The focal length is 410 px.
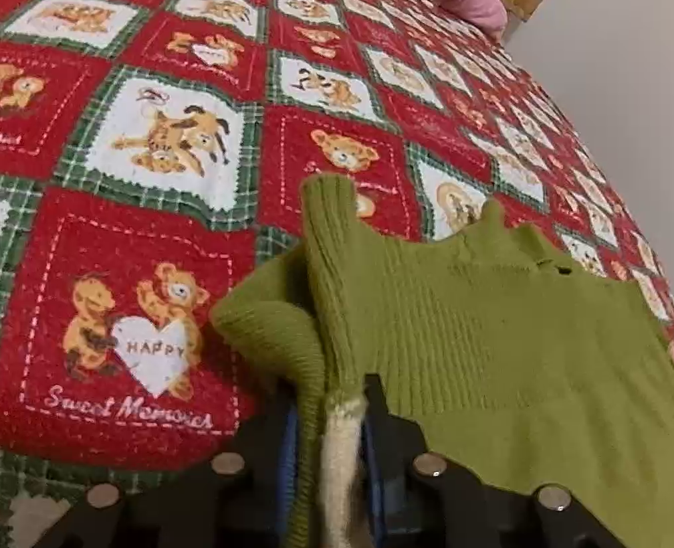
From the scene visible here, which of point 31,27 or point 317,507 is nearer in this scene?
point 317,507

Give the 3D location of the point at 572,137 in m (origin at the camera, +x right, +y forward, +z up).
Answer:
(0.477, 0.696, 0.277)

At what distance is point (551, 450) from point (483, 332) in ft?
0.210

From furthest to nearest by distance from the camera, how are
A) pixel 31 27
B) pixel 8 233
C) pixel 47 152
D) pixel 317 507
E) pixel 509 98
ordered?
pixel 509 98
pixel 31 27
pixel 47 152
pixel 8 233
pixel 317 507

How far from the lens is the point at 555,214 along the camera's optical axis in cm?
35.5

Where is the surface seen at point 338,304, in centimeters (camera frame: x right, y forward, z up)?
(0.0, 11.8, -0.9)

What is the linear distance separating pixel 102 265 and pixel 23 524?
0.089 meters

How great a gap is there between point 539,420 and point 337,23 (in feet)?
1.344

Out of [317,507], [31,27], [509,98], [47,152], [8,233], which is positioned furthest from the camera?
[509,98]

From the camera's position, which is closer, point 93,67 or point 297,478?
point 297,478

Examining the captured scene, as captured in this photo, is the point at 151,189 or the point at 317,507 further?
the point at 151,189

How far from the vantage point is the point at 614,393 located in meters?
0.209

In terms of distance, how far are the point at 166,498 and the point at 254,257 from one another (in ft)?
0.347

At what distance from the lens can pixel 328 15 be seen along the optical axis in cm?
38.8

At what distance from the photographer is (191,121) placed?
0.183 m

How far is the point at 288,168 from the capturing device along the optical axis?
198 mm

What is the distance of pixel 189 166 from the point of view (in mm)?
167

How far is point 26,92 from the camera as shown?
0.136 metres

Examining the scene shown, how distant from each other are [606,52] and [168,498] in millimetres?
1799

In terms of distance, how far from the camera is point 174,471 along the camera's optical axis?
4.00 inches

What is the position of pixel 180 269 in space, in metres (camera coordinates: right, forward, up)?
(-0.056, 0.140, 0.002)

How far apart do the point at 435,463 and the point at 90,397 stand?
0.316ft

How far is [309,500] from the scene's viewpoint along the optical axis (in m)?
0.089
